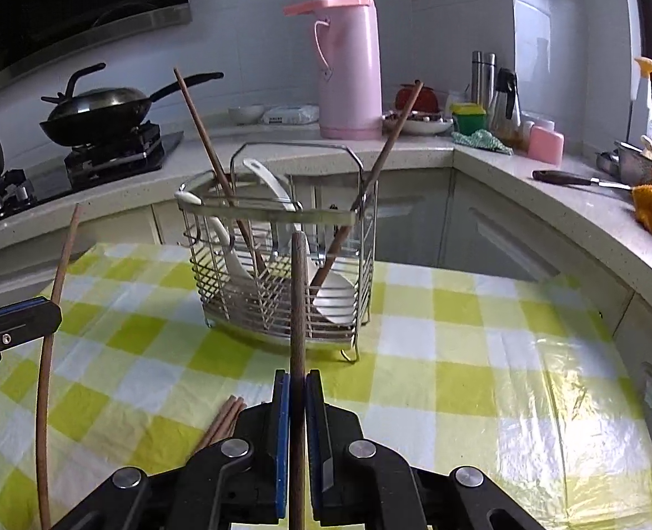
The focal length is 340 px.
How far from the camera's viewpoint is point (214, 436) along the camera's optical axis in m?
0.22

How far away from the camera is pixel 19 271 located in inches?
19.66

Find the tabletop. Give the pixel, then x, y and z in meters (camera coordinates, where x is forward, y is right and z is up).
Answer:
(459, 376), at (0.280, 0.122, -0.097)

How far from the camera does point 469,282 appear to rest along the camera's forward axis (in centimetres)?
40.2

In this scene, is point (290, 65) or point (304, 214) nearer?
point (304, 214)

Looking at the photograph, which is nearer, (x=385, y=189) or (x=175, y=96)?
(x=385, y=189)

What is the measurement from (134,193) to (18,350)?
0.31 meters

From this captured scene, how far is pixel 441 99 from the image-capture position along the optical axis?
949 millimetres

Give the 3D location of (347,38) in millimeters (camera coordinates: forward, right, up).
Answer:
(544, 50, 429)

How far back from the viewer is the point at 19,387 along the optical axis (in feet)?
0.80

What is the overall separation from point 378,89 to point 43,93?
1051 mm

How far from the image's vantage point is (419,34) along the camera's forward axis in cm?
96.1

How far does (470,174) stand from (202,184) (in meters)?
0.50

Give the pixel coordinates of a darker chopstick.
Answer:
(299, 298)

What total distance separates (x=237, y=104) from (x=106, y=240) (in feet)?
2.22

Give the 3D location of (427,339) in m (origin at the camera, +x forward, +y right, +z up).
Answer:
(0.322, 0.101, -0.071)

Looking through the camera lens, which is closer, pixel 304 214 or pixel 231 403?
pixel 304 214

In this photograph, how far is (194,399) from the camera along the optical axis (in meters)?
0.26

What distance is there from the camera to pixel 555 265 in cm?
44.7
